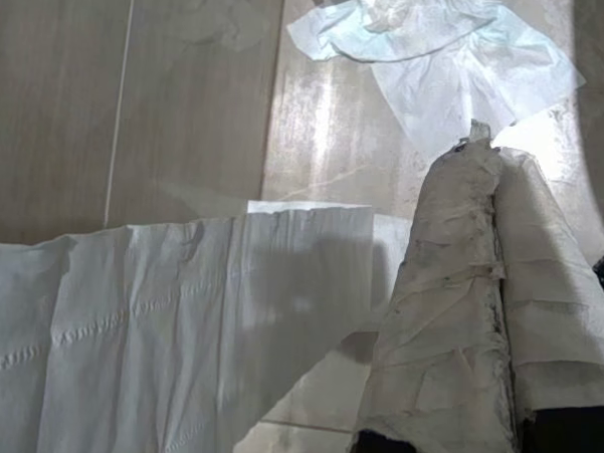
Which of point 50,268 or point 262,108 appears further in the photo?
point 262,108

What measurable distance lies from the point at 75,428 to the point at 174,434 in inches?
2.42

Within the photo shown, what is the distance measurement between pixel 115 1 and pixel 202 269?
0.606 ft

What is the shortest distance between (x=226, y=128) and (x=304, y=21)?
0.517ft

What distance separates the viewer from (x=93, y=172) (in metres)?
0.36

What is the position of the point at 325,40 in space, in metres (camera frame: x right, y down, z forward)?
(0.023, -0.176, 0.620)

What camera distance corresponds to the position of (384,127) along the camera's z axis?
2.036 feet

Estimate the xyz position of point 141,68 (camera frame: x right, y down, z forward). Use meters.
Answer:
(-0.089, -0.089, 0.387)

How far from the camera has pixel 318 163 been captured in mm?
633

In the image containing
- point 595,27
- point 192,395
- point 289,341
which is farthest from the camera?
point 595,27

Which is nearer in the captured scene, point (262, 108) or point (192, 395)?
point (192, 395)

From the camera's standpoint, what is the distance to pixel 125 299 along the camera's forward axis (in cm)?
18.6

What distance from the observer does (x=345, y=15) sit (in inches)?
23.81

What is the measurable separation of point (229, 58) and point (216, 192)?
0.344 ft

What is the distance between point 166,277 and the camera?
21.0cm

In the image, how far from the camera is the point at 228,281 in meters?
0.27

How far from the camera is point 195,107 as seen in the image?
469 millimetres

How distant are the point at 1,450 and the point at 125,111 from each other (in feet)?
0.86

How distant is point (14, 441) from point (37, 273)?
0.114ft

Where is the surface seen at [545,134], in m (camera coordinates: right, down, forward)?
(0.232, -0.088, 0.592)

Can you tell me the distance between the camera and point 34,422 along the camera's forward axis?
0.15 m

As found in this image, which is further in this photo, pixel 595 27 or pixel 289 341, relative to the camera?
pixel 595 27

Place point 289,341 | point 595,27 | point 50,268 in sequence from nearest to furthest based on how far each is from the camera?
point 50,268, point 289,341, point 595,27
